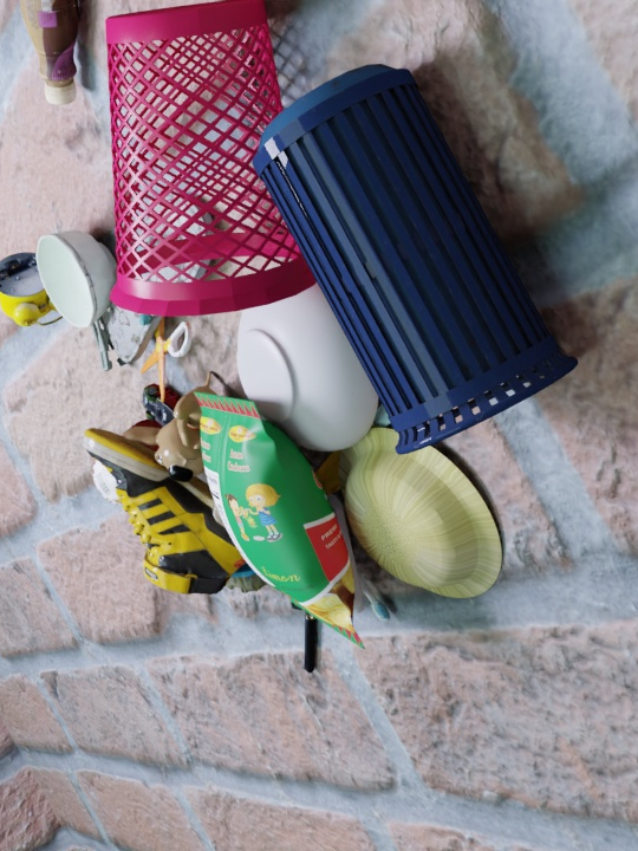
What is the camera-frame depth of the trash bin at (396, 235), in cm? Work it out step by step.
Edge pixels: (324, 82), (494, 416)
Physical size parallel to the image plane ≈ 26.7 cm
Apparent size = √((494 − 324)² + (416 − 82)²) = 375 px
Focal length ≈ 1080 px
Depth = focal length × physical size ÷ apparent size = 1080 × 26.7 ÷ 375 = 76.9 cm
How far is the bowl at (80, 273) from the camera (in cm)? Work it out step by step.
Edge pixels: (76, 230), (76, 327)
Physical size parallel to the image plane ≈ 11.4 cm
Apparent size = 327 − 230 = 97 px
Depth = focal length × physical size ÷ apparent size = 1080 × 11.4 ÷ 97 = 126.9 cm
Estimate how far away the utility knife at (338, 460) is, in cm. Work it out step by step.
Edge pixels: (384, 409), (321, 484)
Physical size parallel to the image plane ≈ 9.4 cm
Apparent size = √((384 − 321)² + (484 − 409)²) = 98 px
Depth = focal length × physical size ÷ apparent size = 1080 × 9.4 ÷ 98 = 103.6 cm
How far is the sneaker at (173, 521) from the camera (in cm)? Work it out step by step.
Edge pixels: (111, 431), (211, 594)
Physical size parallel to the image plane ≈ 22.0 cm
Apparent size = √((211 − 111)² + (594 − 431)²) = 191 px
Depth = focal length × physical size ÷ apparent size = 1080 × 22.0 ÷ 191 = 124.4 cm
